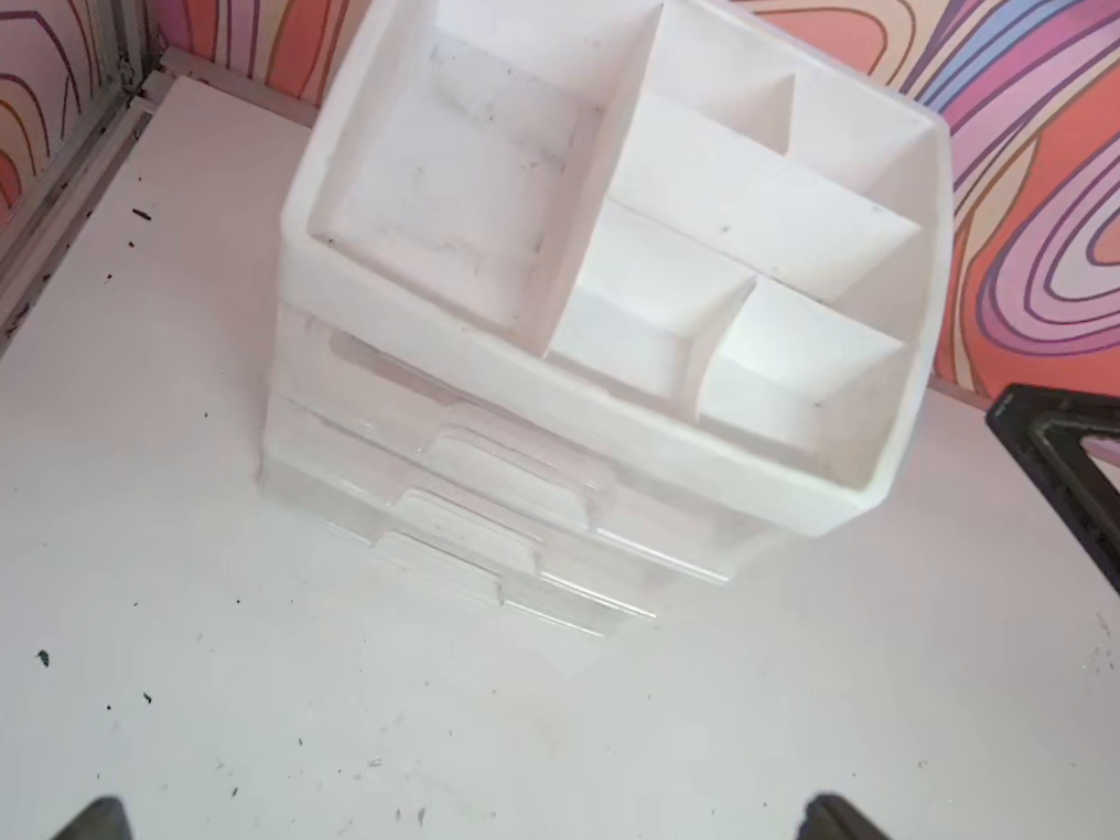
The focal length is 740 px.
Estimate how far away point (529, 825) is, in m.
0.402
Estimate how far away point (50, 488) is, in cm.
40.6
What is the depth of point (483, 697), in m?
0.423
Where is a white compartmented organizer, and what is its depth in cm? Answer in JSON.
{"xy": [618, 221], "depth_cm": 26.9}
